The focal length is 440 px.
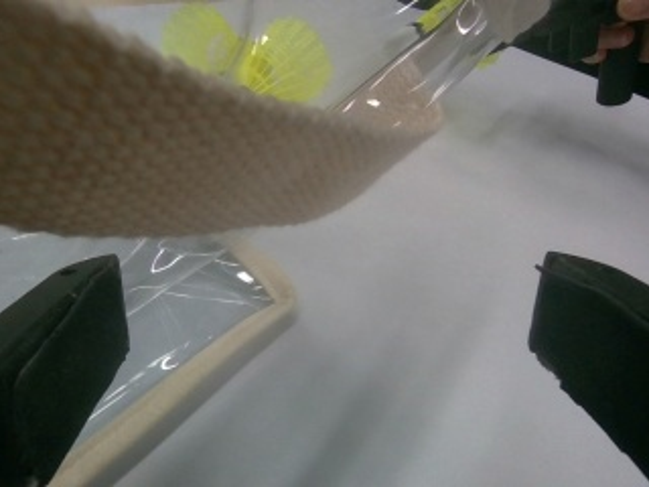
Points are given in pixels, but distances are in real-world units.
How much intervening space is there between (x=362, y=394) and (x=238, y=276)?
0.230 ft

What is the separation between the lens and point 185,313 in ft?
0.562

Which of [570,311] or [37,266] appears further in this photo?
[37,266]

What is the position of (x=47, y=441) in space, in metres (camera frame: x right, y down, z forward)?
(-0.041, 0.029, 0.061)

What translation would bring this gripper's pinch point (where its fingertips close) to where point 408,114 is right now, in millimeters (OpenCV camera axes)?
(24, -43, 9)

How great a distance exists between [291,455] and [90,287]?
0.336ft

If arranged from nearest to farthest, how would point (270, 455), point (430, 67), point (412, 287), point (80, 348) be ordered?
point (80, 348) → point (430, 67) → point (270, 455) → point (412, 287)

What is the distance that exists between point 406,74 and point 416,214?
0.457ft

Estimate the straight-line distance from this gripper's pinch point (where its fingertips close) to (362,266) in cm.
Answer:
10.9

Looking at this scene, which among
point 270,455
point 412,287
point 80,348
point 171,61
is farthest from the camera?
point 412,287

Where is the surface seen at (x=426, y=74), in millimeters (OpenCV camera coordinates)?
(28, -47, 124)

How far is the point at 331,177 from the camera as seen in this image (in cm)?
7.2

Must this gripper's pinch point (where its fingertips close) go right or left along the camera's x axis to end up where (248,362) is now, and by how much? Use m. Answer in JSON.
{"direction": "left", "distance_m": 0.028}

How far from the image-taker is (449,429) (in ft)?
0.559

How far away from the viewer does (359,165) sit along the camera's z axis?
0.074 meters

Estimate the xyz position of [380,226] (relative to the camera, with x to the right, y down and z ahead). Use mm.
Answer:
(30, -10, 247)

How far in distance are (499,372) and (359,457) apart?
0.258ft

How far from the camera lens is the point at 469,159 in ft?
1.067

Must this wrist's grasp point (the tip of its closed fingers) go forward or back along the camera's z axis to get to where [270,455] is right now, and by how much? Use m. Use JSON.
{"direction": "forward", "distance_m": 0.031}

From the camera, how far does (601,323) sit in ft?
0.257

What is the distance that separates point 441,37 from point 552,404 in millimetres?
154

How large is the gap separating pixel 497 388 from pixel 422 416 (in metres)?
0.040

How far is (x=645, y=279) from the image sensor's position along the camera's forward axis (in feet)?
0.899

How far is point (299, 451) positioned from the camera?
0.149 metres

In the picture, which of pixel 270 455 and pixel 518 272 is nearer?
pixel 270 455

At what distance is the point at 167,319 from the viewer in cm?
16.7
